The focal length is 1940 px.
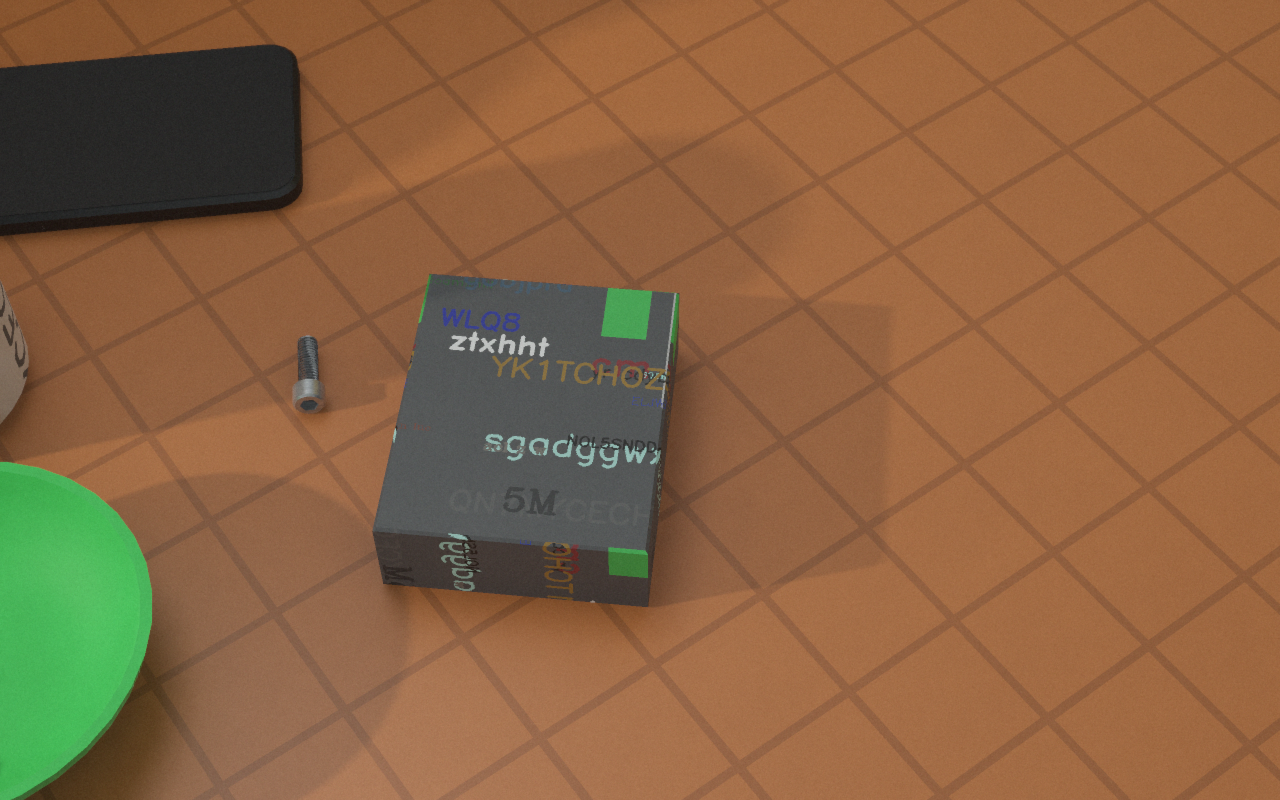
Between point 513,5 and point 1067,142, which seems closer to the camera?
point 1067,142

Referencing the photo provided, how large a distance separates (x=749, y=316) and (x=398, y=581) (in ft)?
0.44

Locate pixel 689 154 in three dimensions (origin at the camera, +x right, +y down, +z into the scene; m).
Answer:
(0.016, -0.078, 0.616)

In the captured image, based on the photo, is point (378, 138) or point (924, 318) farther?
point (378, 138)

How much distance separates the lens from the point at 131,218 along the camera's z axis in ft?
1.95

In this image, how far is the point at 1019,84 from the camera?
0.64 meters

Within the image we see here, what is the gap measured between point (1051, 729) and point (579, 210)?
21.8cm

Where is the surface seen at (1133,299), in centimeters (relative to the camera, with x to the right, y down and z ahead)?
(14.8, -3.0, 58.0)

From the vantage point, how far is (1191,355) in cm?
56.7

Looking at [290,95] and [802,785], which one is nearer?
[802,785]

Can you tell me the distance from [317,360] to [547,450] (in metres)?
0.09

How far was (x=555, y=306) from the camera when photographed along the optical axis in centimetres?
54.3

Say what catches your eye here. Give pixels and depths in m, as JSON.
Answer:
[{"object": "box", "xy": [531, 441], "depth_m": 0.515}]

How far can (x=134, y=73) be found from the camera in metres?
0.63

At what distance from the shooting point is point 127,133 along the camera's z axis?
61.1 cm

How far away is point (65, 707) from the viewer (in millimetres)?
494

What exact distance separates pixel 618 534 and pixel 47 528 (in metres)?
0.15

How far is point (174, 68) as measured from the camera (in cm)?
62.9
